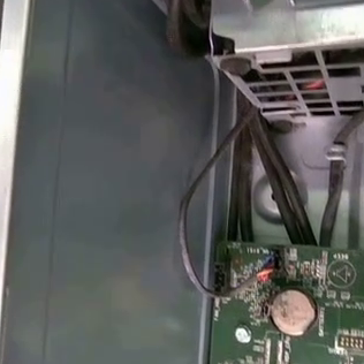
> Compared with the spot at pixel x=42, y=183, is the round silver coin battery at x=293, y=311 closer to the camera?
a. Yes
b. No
b.
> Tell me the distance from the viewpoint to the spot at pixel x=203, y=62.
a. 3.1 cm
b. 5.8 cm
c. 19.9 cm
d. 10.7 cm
c.
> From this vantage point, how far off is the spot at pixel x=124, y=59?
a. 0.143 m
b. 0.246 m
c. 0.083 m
a.
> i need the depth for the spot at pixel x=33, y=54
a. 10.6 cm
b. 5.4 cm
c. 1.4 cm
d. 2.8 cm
a.
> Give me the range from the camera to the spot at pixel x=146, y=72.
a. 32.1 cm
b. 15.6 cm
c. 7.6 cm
b.
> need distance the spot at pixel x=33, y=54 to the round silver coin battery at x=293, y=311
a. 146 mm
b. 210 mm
a.
